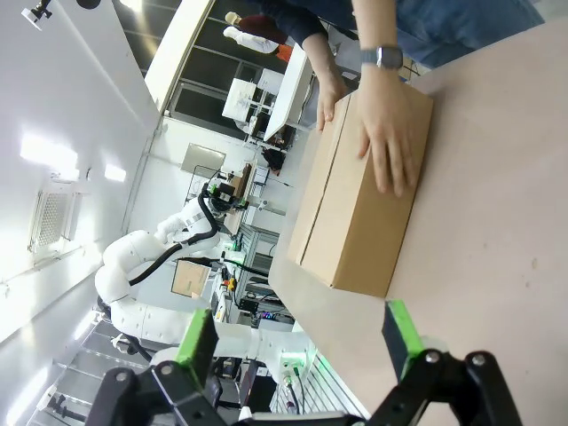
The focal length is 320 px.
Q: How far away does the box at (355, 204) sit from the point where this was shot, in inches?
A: Approximately 18.1 inches.
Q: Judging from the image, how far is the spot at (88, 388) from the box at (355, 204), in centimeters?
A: About 357.3 centimeters, straight-line.
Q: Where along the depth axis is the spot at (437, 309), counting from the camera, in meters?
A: Its depth is about 0.378 meters.
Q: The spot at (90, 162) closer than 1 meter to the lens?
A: no
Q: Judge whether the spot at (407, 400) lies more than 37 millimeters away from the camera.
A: yes
